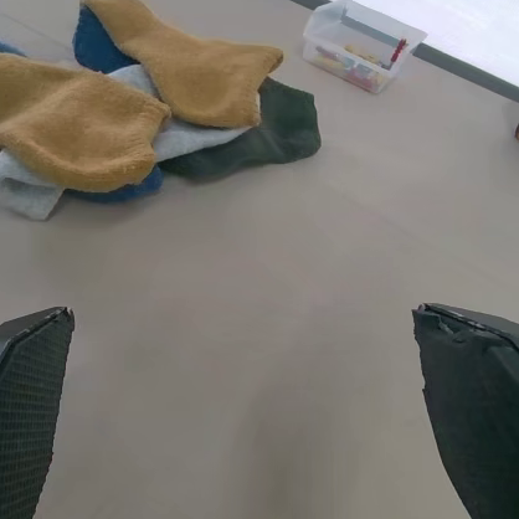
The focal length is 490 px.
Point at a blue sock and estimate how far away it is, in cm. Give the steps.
Pixel: (97, 54)
Opposite edges: (77, 61), (108, 34)
Size in the image = √((108 − 77)² + (61 − 34)²) = 41 px
Actual size ≈ 2.8 cm
Depth = focal length × actual size / size in the image = 490 × 2.8 / 41 = 33.5 cm
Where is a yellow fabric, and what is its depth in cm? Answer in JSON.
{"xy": [83, 129], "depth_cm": 24.4}
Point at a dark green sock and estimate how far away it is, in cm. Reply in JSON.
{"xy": [287, 134], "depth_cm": 34.7}
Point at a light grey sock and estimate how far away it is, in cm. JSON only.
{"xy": [18, 188], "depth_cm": 23.9}
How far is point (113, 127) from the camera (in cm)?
24.9
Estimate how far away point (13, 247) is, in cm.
22.8
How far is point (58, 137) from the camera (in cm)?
23.7
